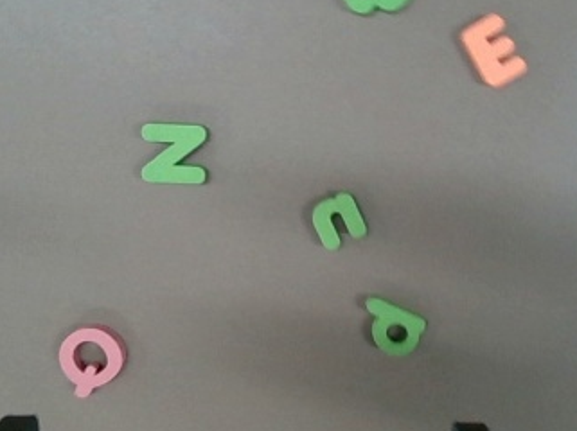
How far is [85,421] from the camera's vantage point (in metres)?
0.378

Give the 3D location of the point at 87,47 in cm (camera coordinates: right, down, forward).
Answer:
(-10.0, -8.3, 34.2)

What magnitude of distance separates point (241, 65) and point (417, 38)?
88 millimetres

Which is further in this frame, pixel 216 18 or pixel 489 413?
pixel 489 413

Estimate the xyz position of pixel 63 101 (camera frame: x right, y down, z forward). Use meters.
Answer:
(-0.112, -0.057, 0.346)

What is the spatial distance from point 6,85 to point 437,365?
0.265 metres

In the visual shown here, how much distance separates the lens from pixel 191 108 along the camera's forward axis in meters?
0.348

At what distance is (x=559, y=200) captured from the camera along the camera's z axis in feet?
1.174

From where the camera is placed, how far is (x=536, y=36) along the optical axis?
0.342m

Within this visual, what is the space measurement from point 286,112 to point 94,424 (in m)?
0.197

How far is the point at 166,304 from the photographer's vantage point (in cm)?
36.6

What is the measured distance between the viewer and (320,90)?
34.7 cm

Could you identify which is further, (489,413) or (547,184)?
(489,413)

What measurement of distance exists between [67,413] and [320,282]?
0.505 feet

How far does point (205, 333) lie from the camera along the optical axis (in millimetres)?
369

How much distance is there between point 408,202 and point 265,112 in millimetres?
86

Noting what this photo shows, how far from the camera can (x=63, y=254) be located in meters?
0.361

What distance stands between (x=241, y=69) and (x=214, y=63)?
0.045ft

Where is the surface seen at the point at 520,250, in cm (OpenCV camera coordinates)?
(12.1, 1.8, 36.3)

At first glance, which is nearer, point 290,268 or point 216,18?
point 216,18

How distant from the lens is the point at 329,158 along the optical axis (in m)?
0.353
